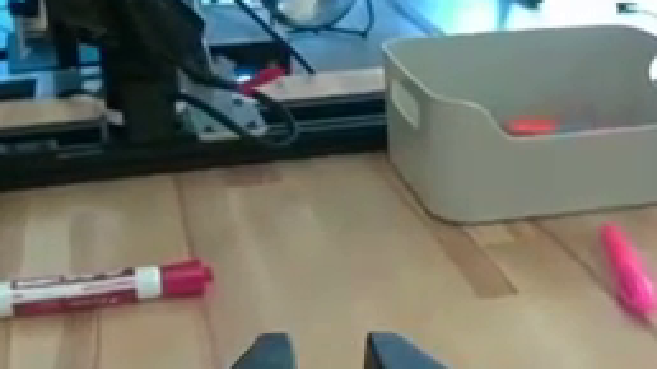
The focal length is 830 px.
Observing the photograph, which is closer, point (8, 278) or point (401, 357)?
point (401, 357)

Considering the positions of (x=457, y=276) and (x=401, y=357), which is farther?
(x=457, y=276)

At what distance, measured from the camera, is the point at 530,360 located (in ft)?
1.294

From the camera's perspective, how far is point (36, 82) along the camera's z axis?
8.889 ft

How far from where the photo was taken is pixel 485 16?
12.445 ft

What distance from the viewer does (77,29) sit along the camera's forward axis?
1.802ft

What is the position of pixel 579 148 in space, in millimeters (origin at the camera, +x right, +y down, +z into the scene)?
(146, -20, 501)

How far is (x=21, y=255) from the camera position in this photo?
47.7 centimetres

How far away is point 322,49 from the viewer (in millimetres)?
3503

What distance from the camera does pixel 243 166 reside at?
23.50 inches

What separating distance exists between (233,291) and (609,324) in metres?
0.194

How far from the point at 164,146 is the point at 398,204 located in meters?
0.170

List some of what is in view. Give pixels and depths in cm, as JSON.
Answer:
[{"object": "red-white marker", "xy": [90, 293], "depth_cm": 42.1}, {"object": "pink marker", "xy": [627, 268], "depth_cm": 45.0}]

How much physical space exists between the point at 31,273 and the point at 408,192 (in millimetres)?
247

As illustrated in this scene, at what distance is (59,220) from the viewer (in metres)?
0.522

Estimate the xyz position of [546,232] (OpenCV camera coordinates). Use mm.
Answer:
(129, 30, 508)

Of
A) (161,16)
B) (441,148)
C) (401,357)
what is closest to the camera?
(401,357)

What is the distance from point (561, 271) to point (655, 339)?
0.229 ft
